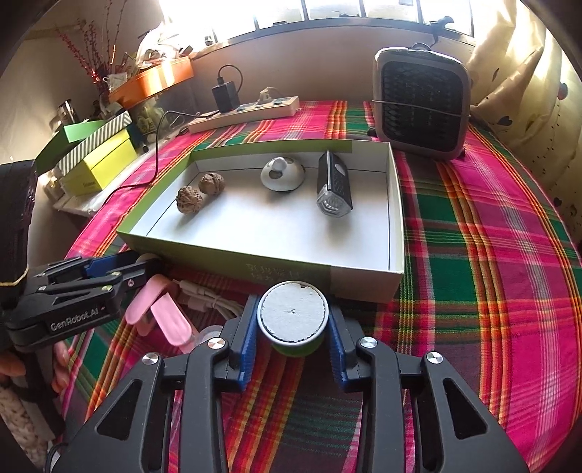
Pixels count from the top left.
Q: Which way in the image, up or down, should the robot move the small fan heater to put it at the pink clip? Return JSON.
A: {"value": "down"}
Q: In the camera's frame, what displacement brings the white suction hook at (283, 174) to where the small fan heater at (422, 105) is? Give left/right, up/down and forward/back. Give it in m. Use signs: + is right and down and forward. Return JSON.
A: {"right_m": 0.148, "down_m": -0.084, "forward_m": -0.027}
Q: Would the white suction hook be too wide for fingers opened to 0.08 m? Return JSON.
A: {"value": false}
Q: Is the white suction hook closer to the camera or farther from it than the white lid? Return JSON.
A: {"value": "farther"}
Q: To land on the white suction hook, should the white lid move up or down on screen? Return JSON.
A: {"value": "up"}
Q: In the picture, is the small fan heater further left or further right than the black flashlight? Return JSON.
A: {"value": "right"}
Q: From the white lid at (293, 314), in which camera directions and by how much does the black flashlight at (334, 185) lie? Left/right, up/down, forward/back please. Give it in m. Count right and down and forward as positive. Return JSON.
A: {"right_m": 0.032, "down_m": -0.076, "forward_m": 0.062}
